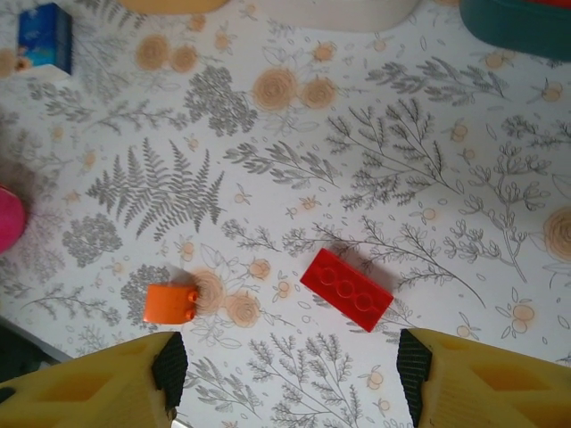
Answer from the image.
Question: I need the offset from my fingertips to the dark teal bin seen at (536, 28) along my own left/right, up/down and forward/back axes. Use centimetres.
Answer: 16.0 centimetres right / 8.6 centimetres up / 18.1 centimetres forward

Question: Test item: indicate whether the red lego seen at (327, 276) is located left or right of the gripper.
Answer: right

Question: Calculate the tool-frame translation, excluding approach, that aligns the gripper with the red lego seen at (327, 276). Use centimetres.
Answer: 3.0 centimetres right / 8.2 centimetres down

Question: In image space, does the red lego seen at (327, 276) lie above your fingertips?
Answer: yes

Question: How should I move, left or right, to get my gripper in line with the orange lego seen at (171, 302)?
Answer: left

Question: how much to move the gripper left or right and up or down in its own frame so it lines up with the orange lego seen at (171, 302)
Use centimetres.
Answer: 9.8 centimetres left / 12.1 centimetres down

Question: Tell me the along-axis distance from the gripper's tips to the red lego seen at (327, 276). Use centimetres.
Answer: roughly 14.8 centimetres

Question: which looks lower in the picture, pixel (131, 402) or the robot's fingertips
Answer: pixel (131, 402)

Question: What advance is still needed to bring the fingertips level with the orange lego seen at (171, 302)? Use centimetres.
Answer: roughly 16.5 centimetres

